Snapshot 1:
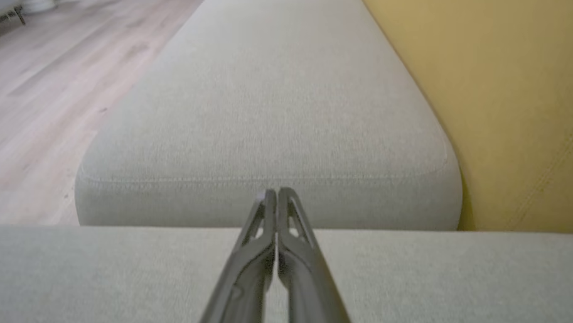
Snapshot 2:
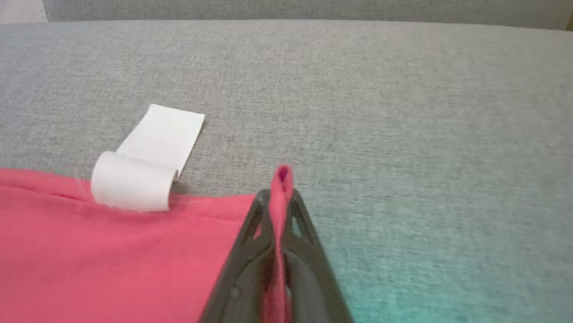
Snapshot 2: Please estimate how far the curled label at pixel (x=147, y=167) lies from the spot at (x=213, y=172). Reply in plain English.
I'd say 25 mm.
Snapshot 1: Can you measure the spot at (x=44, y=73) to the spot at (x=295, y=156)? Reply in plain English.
My estimate is 1737 mm.
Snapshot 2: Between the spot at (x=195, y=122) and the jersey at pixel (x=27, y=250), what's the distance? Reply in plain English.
Somewhere around 76 mm.
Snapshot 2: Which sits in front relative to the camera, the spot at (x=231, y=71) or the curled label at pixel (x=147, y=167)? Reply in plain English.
The curled label at pixel (x=147, y=167) is closer to the camera.
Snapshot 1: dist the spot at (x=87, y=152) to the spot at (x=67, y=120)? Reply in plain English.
They're about 927 mm apart.
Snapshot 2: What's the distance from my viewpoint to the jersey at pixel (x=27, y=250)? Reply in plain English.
It's about 97 mm away.
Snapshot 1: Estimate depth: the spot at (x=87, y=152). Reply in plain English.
442 mm or so.
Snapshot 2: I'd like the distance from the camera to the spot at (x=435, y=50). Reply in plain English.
The camera is 168 mm from the spot at (x=435, y=50).
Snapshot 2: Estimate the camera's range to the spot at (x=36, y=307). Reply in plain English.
Roughly 87 mm.
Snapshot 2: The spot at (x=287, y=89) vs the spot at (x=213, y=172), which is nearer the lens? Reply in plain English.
That's the spot at (x=213, y=172).
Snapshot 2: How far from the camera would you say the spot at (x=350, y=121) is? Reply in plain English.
It's 134 mm away.
